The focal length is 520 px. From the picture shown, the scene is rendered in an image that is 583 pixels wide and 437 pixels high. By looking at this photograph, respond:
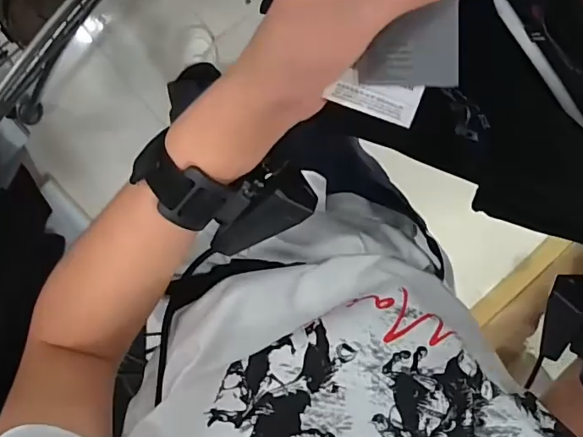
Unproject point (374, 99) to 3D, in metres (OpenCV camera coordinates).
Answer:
(0.041, -0.060, 0.254)

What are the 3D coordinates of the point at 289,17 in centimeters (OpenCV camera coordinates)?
(-0.3, -9.1, 22.4)

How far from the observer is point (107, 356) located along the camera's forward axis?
1.016ft

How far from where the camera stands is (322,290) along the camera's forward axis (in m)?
0.36

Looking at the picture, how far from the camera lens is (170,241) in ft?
1.02

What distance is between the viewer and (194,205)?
10.76 inches

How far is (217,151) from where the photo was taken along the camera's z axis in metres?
0.26

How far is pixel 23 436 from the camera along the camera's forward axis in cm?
23.4

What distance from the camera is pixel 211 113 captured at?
0.810ft

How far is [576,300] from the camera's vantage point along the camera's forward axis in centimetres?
29.3

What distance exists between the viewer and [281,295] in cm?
35.6
